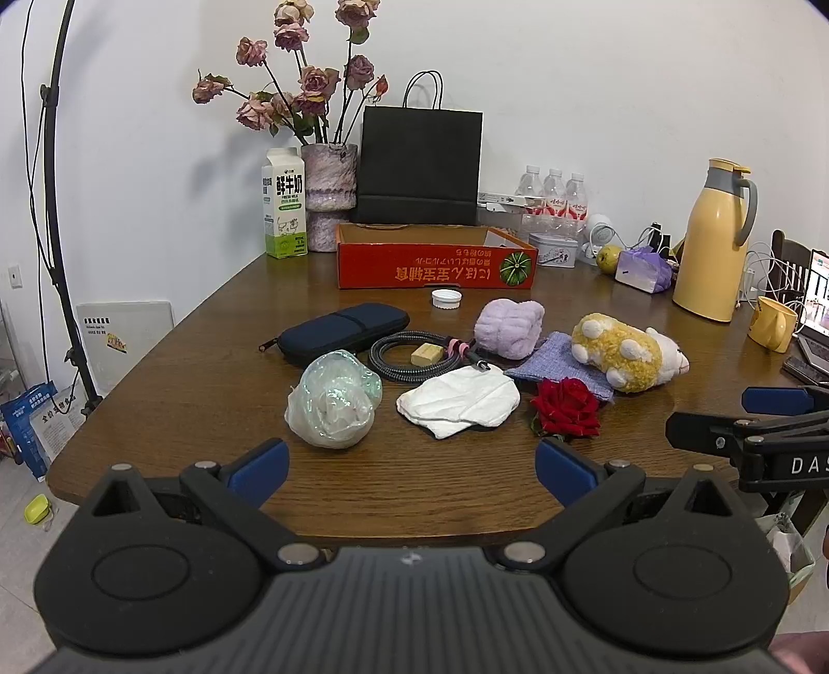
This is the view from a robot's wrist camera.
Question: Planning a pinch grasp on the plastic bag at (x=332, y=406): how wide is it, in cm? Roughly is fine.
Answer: 5 cm

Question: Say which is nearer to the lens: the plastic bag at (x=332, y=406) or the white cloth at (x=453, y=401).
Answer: The plastic bag

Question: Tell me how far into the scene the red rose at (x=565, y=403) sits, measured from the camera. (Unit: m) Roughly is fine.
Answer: 0.28 m

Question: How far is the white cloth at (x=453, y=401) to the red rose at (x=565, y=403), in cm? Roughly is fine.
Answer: 9 cm

